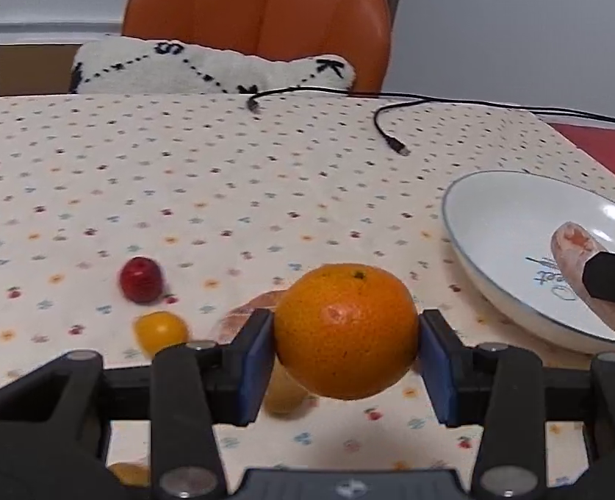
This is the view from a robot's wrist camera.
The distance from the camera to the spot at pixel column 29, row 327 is 25.9 centimeters.
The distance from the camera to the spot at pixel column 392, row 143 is 52.6 centimeters.
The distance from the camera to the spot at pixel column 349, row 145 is 51.5 centimeters.
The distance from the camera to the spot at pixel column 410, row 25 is 178.1 centimeters.
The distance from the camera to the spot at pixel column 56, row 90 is 152.0 centimeters.
